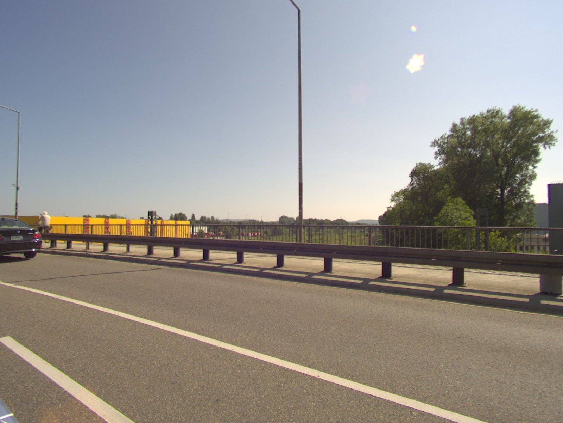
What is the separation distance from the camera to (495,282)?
6.90 m

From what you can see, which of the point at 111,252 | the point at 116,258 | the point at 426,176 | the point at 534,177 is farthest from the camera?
the point at 534,177

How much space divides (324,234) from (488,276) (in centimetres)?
468

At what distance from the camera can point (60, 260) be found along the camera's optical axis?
11.8 m

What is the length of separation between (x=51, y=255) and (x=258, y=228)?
696 centimetres

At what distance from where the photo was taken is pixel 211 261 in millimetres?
10224

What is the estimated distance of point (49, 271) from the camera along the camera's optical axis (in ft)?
30.4

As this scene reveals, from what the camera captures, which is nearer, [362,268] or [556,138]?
[362,268]

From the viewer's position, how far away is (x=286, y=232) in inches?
471

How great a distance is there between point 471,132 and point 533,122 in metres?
11.4

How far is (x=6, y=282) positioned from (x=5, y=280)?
0.30 meters

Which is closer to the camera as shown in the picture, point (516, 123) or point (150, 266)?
point (150, 266)

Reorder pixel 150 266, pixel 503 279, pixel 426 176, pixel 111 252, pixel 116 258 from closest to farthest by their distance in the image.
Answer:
pixel 503 279 → pixel 150 266 → pixel 116 258 → pixel 111 252 → pixel 426 176

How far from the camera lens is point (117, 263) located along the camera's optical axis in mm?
10894

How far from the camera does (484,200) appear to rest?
7857 cm

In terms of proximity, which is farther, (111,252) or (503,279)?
(111,252)

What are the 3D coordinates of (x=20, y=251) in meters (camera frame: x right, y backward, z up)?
(-7.60, -9.72, -1.13)

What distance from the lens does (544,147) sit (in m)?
78.5

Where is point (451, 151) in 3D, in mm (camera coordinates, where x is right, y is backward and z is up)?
(38463, -82812, 13345)

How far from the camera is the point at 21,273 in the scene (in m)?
9.00

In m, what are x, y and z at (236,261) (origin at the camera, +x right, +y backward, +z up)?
(-1.33, -10.33, -1.42)

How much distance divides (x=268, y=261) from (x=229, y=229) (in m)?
3.78

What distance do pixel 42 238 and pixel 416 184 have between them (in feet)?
266
